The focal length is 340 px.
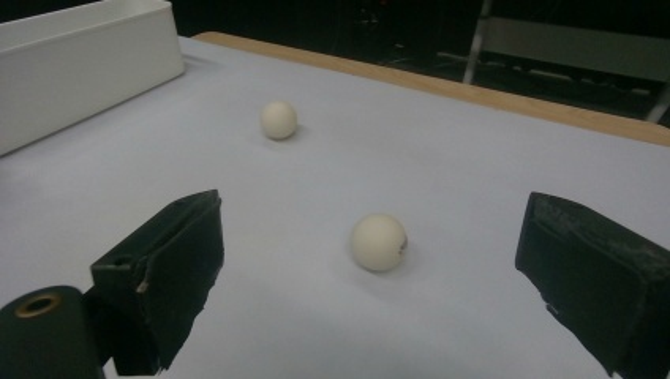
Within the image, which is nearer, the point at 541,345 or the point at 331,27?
the point at 541,345

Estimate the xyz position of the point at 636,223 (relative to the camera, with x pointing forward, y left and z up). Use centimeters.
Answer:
(28.1, -24.8, -2.8)

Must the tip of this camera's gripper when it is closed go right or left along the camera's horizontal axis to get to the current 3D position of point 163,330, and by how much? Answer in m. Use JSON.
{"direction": "left", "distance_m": 0.040}

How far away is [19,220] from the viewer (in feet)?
0.943

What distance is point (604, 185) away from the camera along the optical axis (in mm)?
316

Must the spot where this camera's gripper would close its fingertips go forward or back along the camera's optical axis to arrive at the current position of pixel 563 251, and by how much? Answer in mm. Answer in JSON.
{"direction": "back", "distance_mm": 37}

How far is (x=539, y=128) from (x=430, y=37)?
178.2cm

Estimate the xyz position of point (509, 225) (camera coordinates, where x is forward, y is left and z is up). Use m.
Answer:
(0.280, -0.143, -0.030)

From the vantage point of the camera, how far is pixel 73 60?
374 millimetres

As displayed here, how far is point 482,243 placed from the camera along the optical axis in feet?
0.873

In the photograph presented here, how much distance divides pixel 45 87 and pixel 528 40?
1.846 m

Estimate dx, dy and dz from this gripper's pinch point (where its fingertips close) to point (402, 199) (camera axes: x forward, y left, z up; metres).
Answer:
(0.192, -0.051, -0.003)

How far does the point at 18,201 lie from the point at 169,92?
0.223m

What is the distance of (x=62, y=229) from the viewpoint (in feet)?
0.916

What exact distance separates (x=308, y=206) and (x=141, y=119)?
0.852 feet

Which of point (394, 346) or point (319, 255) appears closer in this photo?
point (394, 346)

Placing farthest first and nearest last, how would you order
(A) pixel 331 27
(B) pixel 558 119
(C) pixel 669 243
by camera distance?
(A) pixel 331 27 → (B) pixel 558 119 → (C) pixel 669 243

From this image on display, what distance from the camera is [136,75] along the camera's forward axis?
1.451 ft

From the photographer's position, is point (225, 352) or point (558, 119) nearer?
point (225, 352)

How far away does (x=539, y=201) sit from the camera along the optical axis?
8.1 cm

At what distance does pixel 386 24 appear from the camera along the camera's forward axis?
80.00 inches

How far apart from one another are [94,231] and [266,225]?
140 millimetres

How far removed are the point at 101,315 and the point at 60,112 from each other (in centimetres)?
43.3

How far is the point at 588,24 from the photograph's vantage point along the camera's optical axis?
1.521 m

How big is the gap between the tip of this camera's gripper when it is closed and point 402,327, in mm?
136

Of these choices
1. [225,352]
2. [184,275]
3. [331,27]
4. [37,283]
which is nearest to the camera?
[184,275]

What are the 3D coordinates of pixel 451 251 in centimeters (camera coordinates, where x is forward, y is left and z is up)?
(26.0, -8.8, -4.8)
